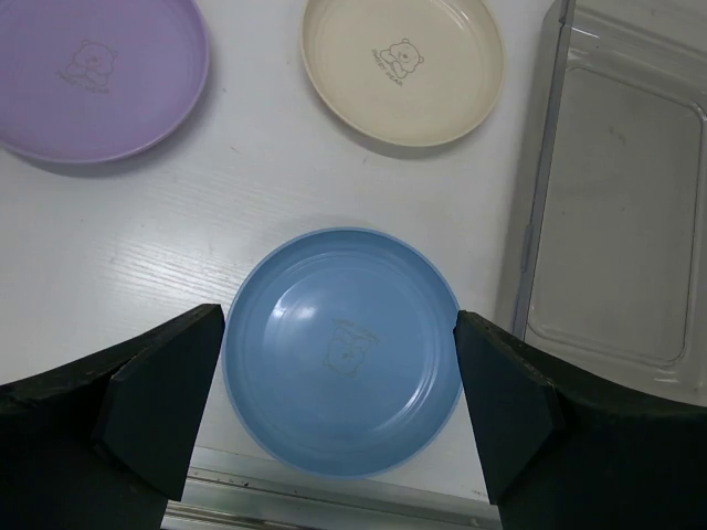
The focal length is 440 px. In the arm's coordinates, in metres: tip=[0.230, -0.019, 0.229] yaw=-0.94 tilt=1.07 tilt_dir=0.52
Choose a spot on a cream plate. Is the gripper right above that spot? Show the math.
Cream plate: pixel (409, 71)
Where the gripper would land: (295, 333)
Error right in the picture ≈ 0.100 m
Error up in the picture ≈ 0.251 m
Picture right, in the arm's axes = (cos(yaw), sin(yaw)) = (cos(-0.94), sin(-0.94)) = (0.590, -0.808)
Picture up, in the arm's axes = (-sin(yaw), cos(yaw)) = (0.808, 0.590)
Move = error right × picture right + error up × picture up = 0.100 × (0.590, -0.808) + 0.251 × (0.808, 0.590) = (0.262, 0.067) m
New position = tip + move = (0.230, -0.019) + (0.262, 0.067) = (0.492, 0.048) m
Length of the move = √(0.262² + 0.067²) = 0.270 m
Lined up (within 0.02 m)? 0.270 ≥ 0.02, so no
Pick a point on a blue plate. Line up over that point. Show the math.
Blue plate: pixel (339, 356)
Where the gripper would land: (295, 333)
Error right in the picture ≈ 0.037 m
Error up in the picture ≈ -0.019 m
Picture right, in the arm's axes = (cos(yaw), sin(yaw)) = (cos(-0.94), sin(-0.94)) = (0.590, -0.808)
Picture up, in the arm's axes = (-sin(yaw), cos(yaw)) = (0.808, 0.590)
Move = error right × picture right + error up × picture up = 0.037 × (0.590, -0.808) + (-0.019) × (0.808, 0.590) = (0.006, -0.041) m
New position = tip + move = (0.230, -0.019) + (0.006, -0.041) = (0.236, -0.060) m
Length of the move = √(0.006² + (-0.041)²) = 0.041 m
Lined up already (within 0.02 m)? 0.041 ≥ 0.02, so no
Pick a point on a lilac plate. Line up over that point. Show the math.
Lilac plate: pixel (102, 76)
Where the gripper would land: (295, 333)
Error right in the picture ≈ -0.169 m
Error up in the picture ≈ 0.210 m
Picture right, in the arm's axes = (cos(yaw), sin(yaw)) = (cos(-0.94), sin(-0.94)) = (0.590, -0.808)
Picture up, in the arm's axes = (-sin(yaw), cos(yaw)) = (0.808, 0.590)
Move = error right × picture right + error up × picture up = -0.169 × (0.590, -0.808) + 0.210 × (0.808, 0.590) = (0.070, 0.260) m
New position = tip + move = (0.230, -0.019) + (0.070, 0.260) = (0.300, 0.241) m
Length of the move = √(0.070² + 0.260²) = 0.269 m
Lined up already (within 0.02 m)? 0.269 ≥ 0.02, so no
